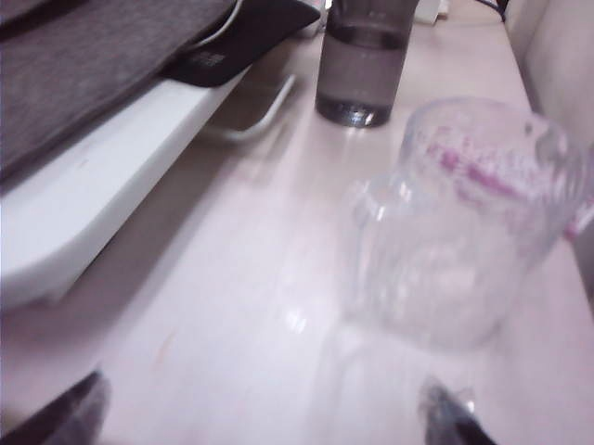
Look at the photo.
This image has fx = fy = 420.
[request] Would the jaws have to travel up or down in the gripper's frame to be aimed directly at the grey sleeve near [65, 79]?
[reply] In the end effector's frame, the vertical direction toward the grey sleeve near [65, 79] is up.
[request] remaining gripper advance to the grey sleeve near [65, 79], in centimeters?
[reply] The grey sleeve near [65, 79] is 18.5 cm ahead.
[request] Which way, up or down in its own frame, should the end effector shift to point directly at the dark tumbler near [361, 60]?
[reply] For pointing at the dark tumbler near [361, 60], the required vertical shift in the gripper frame is up.
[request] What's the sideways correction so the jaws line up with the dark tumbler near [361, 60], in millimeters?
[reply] About 53 mm to the right.
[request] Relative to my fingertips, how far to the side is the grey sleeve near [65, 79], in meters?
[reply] Roughly 0.129 m to the left for the grey sleeve near [65, 79].
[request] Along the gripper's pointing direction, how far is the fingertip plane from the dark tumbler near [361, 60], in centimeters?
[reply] 30.8 cm ahead.
